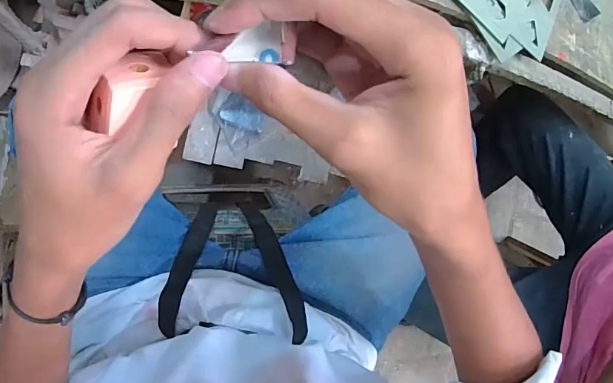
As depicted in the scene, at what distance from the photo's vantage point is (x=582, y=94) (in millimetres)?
586

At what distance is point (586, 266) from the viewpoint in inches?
23.93

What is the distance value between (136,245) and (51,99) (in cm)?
35.3

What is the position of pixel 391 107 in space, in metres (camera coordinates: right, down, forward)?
(0.030, -0.029, 0.155)

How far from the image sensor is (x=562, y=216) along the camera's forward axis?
699 millimetres

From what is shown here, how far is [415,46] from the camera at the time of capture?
140mm

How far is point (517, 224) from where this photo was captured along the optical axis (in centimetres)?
125.1

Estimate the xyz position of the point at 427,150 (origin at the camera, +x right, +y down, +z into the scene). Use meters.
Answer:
(0.043, -0.015, 0.158)

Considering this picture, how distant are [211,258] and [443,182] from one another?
0.367 metres

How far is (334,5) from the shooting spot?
13.7 centimetres

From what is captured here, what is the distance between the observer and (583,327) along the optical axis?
0.565 m

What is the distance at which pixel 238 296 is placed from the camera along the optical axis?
1.426 ft

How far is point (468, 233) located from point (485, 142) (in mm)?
716

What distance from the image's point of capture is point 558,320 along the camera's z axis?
0.605 meters

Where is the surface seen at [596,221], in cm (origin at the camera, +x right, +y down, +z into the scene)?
(48.9, 3.4, 65.2)
